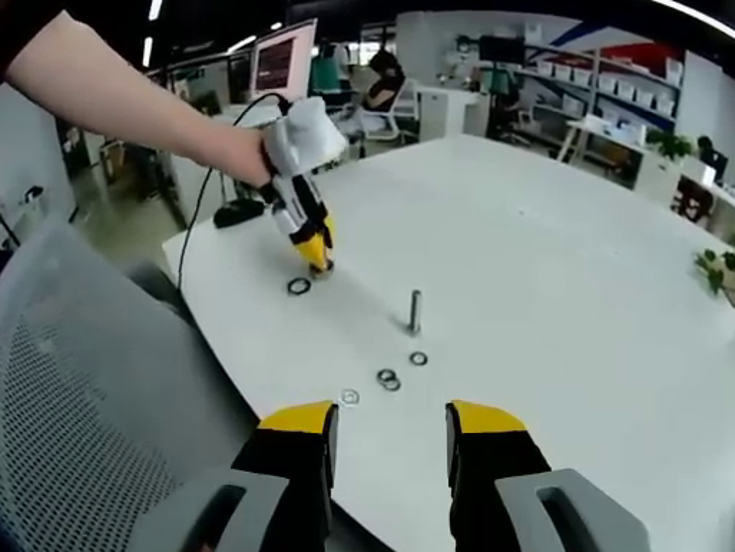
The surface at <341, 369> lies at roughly 30.7 cm from the camera.
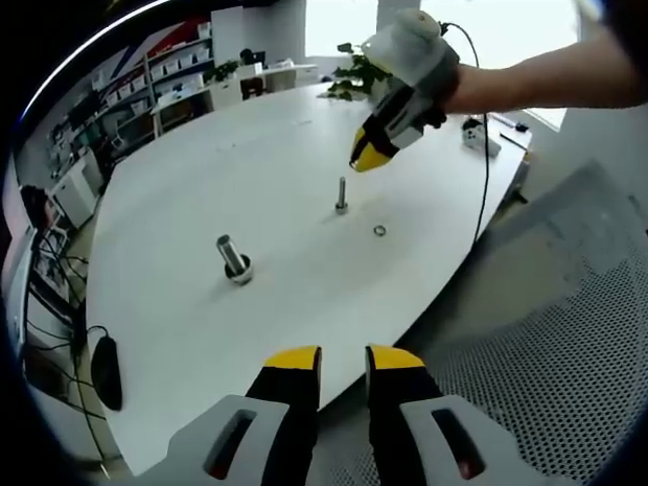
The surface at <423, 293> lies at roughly 24.8 cm from the camera.
